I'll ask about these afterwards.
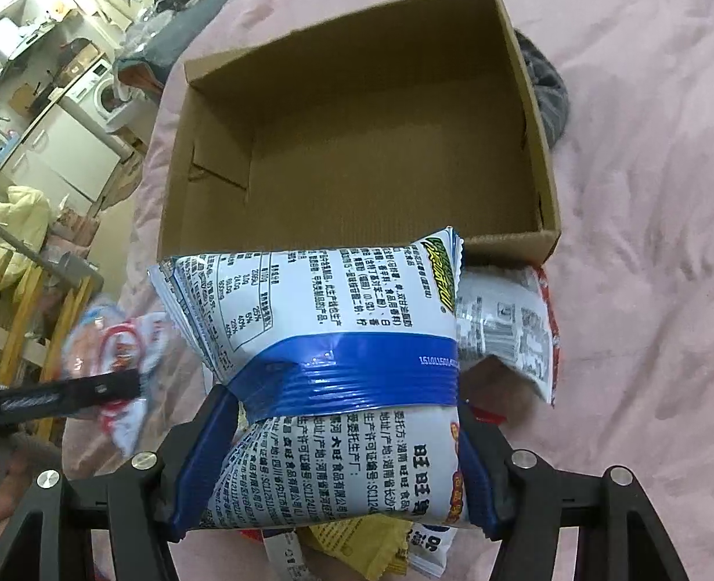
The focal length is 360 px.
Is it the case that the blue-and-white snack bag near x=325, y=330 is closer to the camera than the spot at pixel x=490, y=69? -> yes
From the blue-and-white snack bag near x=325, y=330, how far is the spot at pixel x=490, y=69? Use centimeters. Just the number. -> 29.1
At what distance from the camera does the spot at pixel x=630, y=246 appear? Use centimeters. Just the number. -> 20.0
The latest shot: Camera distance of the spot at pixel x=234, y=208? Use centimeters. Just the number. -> 34.1
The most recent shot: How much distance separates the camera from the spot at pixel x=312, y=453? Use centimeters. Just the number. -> 7.5
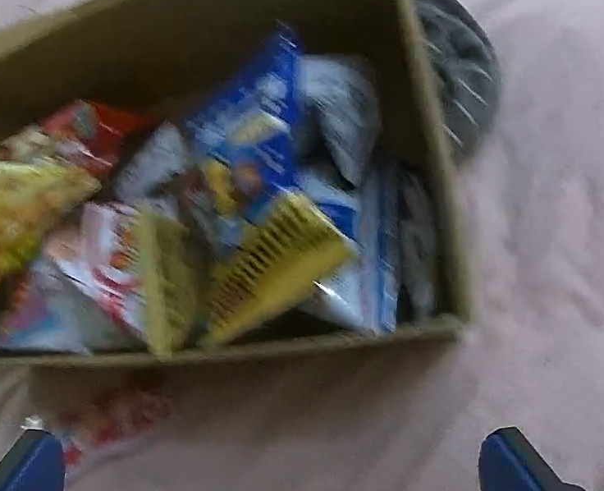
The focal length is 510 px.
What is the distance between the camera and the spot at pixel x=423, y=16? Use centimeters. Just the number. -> 30.1
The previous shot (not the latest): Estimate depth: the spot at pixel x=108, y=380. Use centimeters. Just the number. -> 18.2
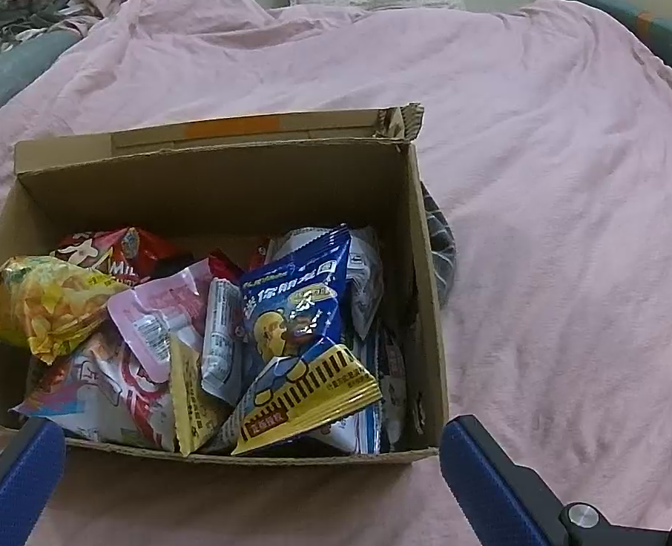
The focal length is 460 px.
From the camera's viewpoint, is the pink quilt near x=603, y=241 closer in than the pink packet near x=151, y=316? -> no
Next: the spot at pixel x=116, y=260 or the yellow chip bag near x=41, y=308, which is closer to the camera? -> yellow chip bag near x=41, y=308
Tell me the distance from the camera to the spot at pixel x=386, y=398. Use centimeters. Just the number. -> 27.5
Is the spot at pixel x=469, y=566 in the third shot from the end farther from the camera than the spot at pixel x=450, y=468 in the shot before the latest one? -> no
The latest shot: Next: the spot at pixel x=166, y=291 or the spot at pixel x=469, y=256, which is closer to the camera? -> spot at pixel x=166, y=291
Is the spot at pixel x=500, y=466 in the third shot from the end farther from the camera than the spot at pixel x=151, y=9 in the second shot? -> no
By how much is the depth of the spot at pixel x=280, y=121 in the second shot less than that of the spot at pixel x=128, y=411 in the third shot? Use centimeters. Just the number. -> 5.1
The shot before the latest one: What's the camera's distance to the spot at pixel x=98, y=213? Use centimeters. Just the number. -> 25.1
